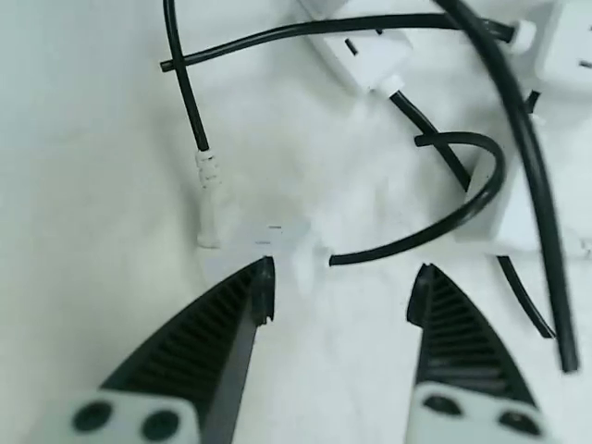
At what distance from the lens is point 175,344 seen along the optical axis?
0.10 meters

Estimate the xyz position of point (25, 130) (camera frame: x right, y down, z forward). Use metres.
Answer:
(-0.132, -0.042, 0.210)

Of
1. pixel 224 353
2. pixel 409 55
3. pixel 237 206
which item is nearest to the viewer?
pixel 224 353

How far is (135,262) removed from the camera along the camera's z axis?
0.691ft

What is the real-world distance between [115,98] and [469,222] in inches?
6.65

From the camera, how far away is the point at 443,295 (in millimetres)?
111

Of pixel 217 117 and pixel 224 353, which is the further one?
pixel 217 117

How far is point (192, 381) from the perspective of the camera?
8.5 centimetres

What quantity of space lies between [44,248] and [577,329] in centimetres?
25.8

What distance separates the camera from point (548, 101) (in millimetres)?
177

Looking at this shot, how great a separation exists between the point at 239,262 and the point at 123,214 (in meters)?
0.06

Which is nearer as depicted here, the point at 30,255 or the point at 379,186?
the point at 379,186

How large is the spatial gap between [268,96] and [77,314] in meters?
0.15

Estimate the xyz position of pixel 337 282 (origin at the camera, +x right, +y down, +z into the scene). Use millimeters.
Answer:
(22, 32, 198)

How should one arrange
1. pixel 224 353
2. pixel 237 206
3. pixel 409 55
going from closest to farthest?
1. pixel 224 353
2. pixel 409 55
3. pixel 237 206

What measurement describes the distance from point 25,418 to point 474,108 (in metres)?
0.28

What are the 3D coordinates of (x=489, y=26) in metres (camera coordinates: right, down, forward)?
(0.069, -0.065, 0.145)

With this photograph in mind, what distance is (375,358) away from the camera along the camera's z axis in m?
0.20

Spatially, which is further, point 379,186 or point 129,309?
point 129,309

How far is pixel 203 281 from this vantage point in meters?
0.21

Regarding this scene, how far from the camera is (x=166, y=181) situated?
0.20m

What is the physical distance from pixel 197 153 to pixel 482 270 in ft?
0.46

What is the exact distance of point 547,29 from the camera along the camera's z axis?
14.2 centimetres
